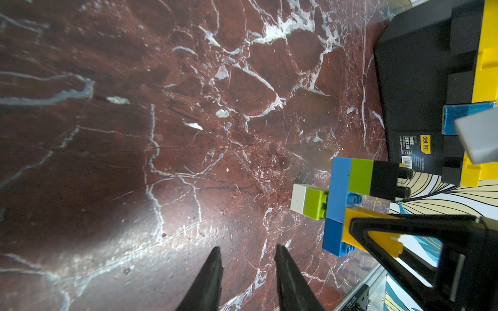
Q: What's the z-distance of the lime-green brick at pixel [362, 166] from the camera, in centimeters?
A: 17.3 centimeters
Q: How long is the lime-green brick at pixel [362, 166], in centimeters?
A: 3.2 centimeters
